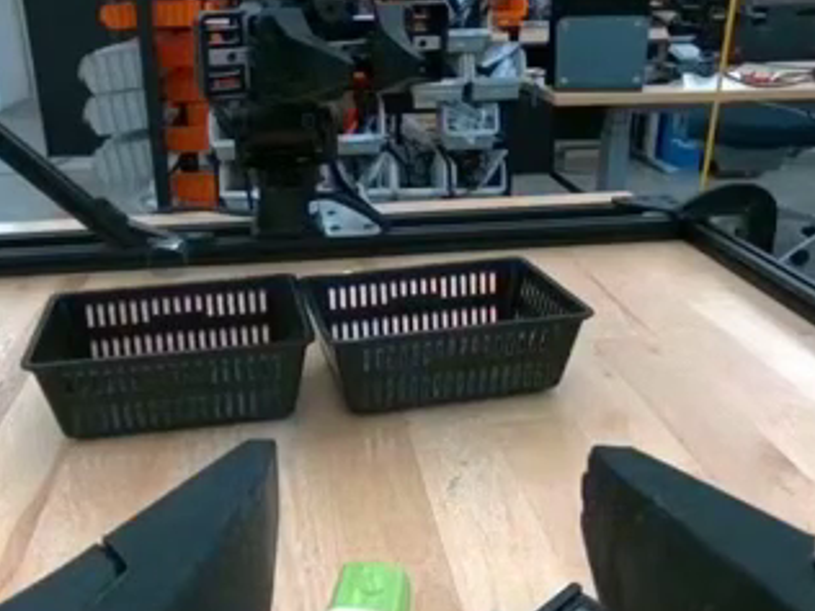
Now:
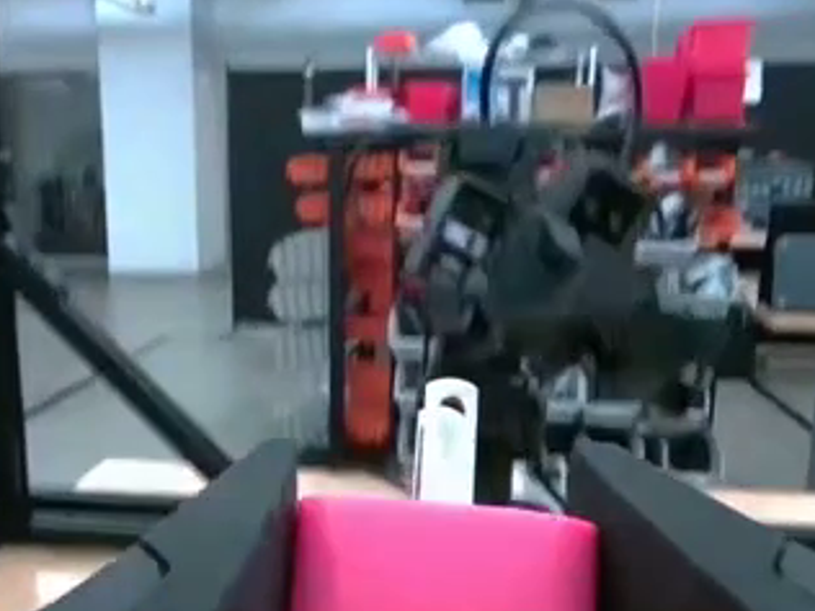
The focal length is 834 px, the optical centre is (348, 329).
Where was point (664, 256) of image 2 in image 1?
[460, 42]
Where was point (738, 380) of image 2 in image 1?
[541, 173]
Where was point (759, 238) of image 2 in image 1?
[546, 25]
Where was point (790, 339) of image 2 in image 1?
[572, 116]
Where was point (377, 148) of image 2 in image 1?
out of view
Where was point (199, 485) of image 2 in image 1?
[51, 227]
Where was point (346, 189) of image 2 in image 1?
out of view
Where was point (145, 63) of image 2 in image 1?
out of view
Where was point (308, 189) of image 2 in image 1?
out of view
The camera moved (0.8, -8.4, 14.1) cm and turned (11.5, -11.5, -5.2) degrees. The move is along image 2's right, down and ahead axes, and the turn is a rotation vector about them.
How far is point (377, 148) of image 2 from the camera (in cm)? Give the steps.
In image 1: out of view, so can't triangulate
Estimated depth ≈ 255.0 cm
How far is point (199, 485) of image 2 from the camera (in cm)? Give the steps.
In image 1: (51, 227)
Lens distortion: small
Corrected for the turn = (51, 227) rotated by (-11.5, 11.5, 5.2) degrees = (233, 378)
Disparity in y = 378 - 485 = -107 px
Pixels from centre = 378 - 329 = 49 px
Depth = (focal length · move down - pixels from centre · move ahead) / disparity = (834 · (-8.4) - 49 · 14.1) / (-107) = (-7005.6 - 690.9) / (-107) = -7696.5 / (-107) = 71.9 cm
